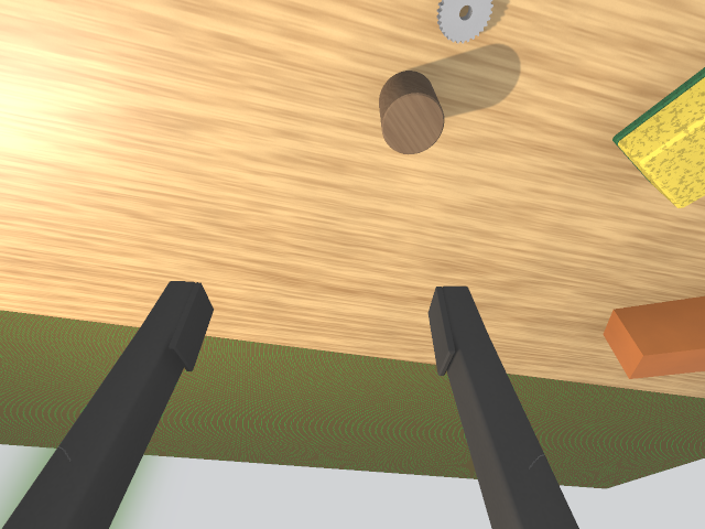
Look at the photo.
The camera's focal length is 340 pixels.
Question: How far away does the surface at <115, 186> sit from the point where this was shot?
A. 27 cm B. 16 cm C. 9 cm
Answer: A. 27 cm

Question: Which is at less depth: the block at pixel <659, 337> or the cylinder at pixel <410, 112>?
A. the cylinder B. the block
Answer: A. the cylinder

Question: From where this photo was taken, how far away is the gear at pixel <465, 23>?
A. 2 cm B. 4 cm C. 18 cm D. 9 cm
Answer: C. 18 cm

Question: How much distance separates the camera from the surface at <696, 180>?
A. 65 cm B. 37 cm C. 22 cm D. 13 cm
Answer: C. 22 cm

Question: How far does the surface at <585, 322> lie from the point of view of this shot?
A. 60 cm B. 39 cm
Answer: B. 39 cm

